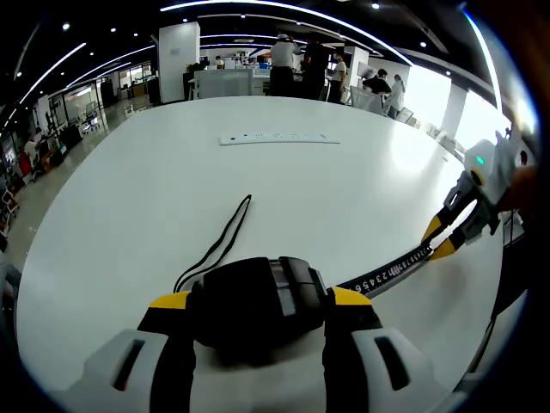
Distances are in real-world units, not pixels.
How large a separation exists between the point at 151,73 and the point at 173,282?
5990 millimetres

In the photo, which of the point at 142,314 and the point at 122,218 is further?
the point at 122,218

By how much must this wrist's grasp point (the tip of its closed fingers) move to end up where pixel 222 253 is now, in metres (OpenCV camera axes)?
(-0.052, -0.013, 0.062)

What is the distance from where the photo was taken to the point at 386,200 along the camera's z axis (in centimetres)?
26.9

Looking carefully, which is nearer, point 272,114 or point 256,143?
point 256,143

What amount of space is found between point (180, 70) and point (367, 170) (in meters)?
5.165

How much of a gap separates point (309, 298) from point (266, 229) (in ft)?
0.405

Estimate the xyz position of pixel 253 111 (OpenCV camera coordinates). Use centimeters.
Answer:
(-5.6, -32.9, 55.4)

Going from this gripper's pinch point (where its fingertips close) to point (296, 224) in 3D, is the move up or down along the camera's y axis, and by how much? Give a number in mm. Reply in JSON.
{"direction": "up", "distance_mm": 40}

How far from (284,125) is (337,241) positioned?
383 mm

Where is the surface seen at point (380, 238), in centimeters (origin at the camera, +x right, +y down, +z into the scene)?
(14.8, 4.1, 20.8)

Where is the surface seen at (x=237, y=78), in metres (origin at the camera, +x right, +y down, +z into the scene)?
(-0.307, -1.239, 1.396)

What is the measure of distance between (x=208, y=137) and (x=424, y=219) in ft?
1.579

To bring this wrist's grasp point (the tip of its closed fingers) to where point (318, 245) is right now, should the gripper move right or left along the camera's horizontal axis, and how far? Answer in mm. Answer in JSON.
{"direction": "right", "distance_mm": 51}

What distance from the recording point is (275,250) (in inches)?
7.36

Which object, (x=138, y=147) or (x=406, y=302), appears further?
(x=138, y=147)

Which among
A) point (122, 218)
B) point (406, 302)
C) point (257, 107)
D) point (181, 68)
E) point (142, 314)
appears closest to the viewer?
point (142, 314)

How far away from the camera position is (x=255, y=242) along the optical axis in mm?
192

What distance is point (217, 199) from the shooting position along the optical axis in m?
0.234

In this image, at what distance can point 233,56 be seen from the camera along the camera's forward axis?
390.2 cm

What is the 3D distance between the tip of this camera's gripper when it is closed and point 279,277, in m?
0.032

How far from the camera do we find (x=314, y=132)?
1.477ft

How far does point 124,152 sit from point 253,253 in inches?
16.19

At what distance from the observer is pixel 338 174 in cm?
30.8

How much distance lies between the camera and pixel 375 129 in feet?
2.044

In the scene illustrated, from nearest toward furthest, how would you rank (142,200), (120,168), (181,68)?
(142,200) < (120,168) < (181,68)

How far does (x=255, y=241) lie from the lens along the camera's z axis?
19.3 cm
